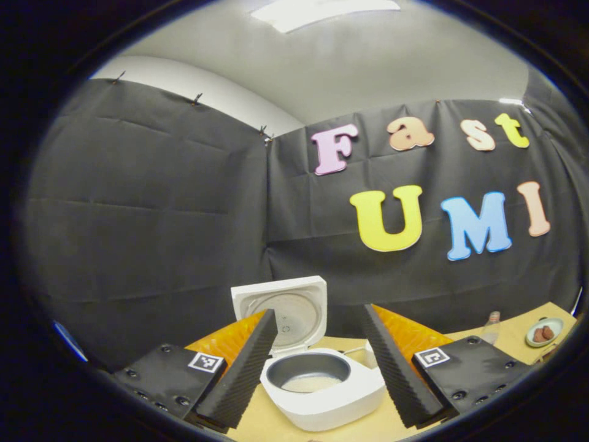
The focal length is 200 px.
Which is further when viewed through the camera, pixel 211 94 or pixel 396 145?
pixel 211 94

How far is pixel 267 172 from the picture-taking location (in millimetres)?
1385

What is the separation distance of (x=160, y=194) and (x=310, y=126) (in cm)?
107.9

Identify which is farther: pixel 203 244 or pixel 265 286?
pixel 203 244

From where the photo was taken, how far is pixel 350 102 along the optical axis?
2406 millimetres

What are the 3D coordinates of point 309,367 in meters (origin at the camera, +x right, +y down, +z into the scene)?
(0.029, 0.478, 0.415)

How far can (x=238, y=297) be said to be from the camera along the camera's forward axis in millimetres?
409

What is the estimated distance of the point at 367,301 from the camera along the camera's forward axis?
0.824 metres

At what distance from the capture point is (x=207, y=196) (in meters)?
0.973

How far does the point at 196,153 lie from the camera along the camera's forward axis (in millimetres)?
938

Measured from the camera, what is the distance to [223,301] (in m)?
0.905

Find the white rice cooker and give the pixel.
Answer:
[322, 393]

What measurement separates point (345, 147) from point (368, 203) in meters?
0.428

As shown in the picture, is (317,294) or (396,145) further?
(396,145)

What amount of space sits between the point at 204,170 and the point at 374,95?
269.0 centimetres

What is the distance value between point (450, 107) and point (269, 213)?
1432 mm

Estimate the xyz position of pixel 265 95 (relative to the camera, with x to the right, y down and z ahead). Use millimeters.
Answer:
(-467, -2059, 2284)

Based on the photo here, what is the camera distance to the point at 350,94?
7.255ft
